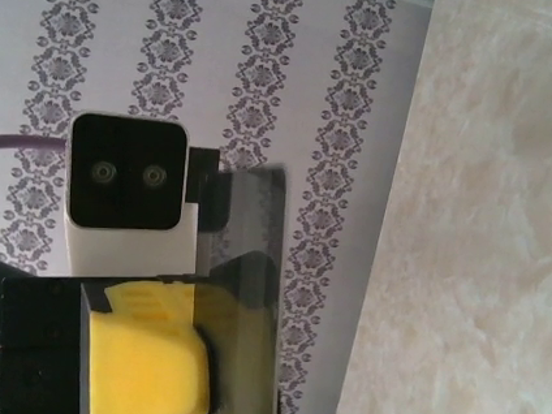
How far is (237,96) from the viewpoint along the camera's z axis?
0.742 meters

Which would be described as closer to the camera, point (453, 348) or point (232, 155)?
point (453, 348)

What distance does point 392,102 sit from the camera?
0.773 m

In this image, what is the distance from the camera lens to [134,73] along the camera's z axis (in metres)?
0.720

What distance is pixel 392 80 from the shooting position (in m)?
0.772

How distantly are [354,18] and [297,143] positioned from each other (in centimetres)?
19.7

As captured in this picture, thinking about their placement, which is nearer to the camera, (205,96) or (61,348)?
(61,348)

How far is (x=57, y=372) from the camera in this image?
0.566 ft

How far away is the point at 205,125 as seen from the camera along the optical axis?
73.6 centimetres

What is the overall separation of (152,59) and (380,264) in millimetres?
419

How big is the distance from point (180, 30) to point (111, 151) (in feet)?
1.938

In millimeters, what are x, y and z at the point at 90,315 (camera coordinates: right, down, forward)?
(-47, 28, 128)

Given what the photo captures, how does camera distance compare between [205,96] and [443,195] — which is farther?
[205,96]

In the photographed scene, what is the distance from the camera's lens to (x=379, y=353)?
606 millimetres

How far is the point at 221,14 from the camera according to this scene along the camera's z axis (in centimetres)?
73.5

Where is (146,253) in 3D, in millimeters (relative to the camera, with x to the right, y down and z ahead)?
(-50, 18, 195)

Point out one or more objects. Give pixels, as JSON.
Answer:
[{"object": "dark card", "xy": [249, 272]}]

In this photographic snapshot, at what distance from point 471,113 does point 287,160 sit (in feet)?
0.957
